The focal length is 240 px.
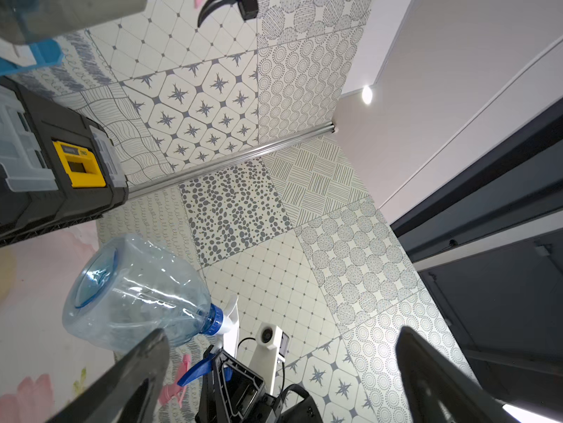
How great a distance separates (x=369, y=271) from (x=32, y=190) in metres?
0.84

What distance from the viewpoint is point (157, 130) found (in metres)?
0.70

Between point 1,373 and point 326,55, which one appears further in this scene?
point 326,55

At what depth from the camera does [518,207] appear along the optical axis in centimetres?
182.7

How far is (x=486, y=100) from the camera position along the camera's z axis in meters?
1.35

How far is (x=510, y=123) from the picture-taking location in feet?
4.37

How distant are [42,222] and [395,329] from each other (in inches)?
35.03

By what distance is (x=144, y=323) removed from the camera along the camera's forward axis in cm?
20.1

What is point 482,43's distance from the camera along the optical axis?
1.22 m

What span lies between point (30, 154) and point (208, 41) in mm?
413

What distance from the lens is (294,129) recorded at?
38.36 inches

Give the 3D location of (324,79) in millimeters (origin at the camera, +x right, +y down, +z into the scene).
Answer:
(146, -421, 798)

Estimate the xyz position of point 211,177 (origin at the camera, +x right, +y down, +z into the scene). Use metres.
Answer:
(-0.276, -0.127, 0.930)

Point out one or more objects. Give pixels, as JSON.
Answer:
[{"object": "clear bottle", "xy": [132, 293]}]

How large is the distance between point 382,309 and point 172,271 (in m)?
0.75

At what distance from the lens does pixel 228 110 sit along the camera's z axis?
74.3cm

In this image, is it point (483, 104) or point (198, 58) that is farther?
point (483, 104)

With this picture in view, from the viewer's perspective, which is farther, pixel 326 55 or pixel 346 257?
pixel 346 257
